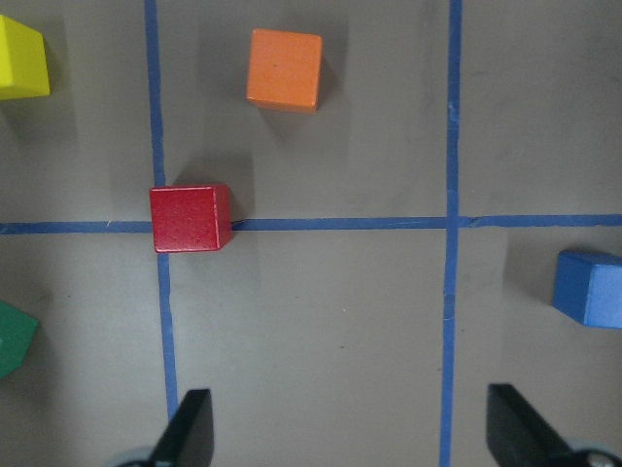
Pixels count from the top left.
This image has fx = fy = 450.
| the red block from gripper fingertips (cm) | 21.4 |
